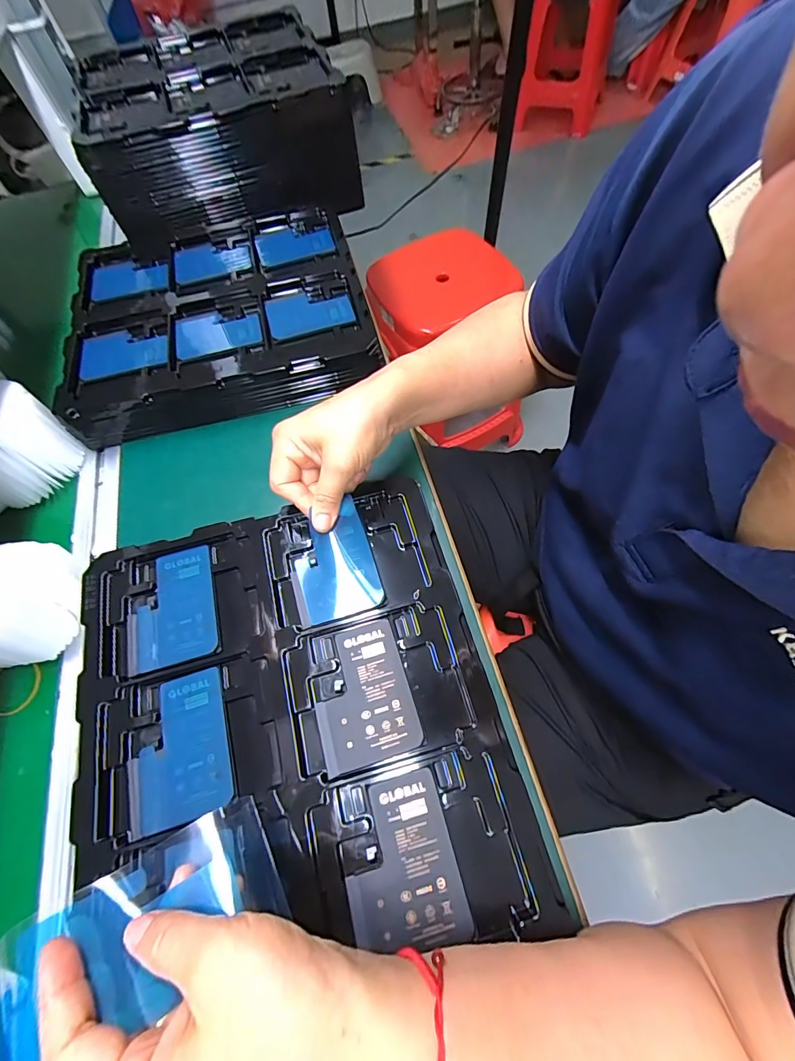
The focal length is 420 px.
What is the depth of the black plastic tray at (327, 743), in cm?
29.9
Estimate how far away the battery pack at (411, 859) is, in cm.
25.4
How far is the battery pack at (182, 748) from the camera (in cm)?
28.6
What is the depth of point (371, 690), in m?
0.293
